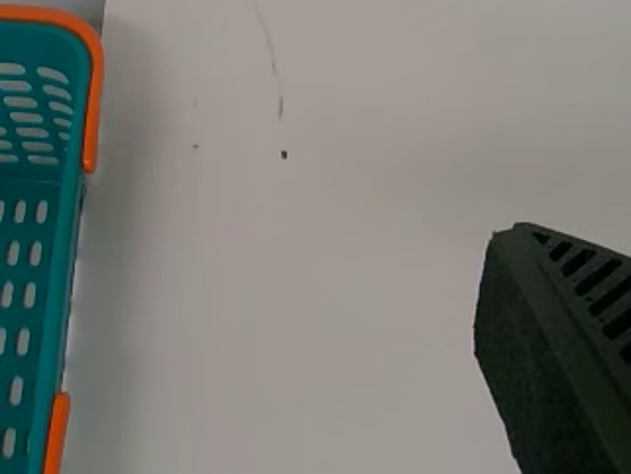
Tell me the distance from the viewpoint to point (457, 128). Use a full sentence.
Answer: The range from the camera to point (457, 128) is 51.3 centimeters.
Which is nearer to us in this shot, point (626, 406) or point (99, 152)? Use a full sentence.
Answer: From the camera's viewpoint, the closer of point (626, 406) and point (99, 152) is point (626, 406).
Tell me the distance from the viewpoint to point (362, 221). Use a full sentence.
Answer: Measured from the camera, point (362, 221) is 48.4 centimeters away.
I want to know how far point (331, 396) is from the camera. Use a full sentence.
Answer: Relative to the camera, point (331, 396) sits at a depth of 44.1 centimeters.
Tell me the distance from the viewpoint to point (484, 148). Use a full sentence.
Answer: The camera is separated from point (484, 148) by 50.9 centimeters.
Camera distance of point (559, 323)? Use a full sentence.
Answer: As far as I can tell, point (559, 323) is 9.5 centimeters from the camera.
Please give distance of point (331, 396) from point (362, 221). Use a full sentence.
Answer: The 3D distance between point (331, 396) and point (362, 221) comes to 11.0 centimeters.
